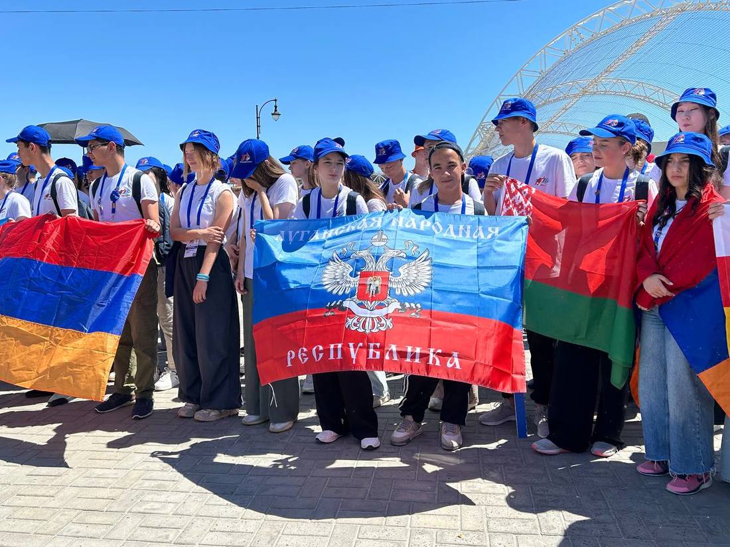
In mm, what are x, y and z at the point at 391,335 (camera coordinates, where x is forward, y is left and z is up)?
(3434, -159, -375)

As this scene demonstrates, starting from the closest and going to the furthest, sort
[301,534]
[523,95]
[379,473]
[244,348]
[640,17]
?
[301,534] < [379,473] < [244,348] < [640,17] < [523,95]

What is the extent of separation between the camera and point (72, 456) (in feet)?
13.4

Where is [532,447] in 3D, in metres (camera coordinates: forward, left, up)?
(3.98, -1.18, -1.23)

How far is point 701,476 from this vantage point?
10.8 feet

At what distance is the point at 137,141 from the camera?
1123 centimetres

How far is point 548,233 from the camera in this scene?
12.6ft

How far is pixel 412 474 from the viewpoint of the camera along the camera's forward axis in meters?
3.63

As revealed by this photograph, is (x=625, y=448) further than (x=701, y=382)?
Yes

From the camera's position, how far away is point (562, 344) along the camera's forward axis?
385 cm

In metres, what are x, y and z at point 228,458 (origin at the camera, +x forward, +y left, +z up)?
(3.97, 0.96, -1.30)

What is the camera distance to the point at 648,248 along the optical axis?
11.3 ft

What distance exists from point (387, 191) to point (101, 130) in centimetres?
326

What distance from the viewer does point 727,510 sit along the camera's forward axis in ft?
10.0

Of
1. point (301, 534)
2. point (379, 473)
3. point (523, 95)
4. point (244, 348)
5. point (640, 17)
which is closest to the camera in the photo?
point (301, 534)

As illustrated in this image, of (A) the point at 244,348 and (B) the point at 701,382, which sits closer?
(B) the point at 701,382

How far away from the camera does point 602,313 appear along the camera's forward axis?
3.62 meters

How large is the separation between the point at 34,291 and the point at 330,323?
2.71 metres

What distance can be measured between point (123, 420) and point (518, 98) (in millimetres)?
4211

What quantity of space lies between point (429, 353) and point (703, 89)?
8.91 ft

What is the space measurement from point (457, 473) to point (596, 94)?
37.7 m

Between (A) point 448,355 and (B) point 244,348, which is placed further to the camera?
(B) point 244,348

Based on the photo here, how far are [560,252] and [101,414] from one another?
13.3 ft
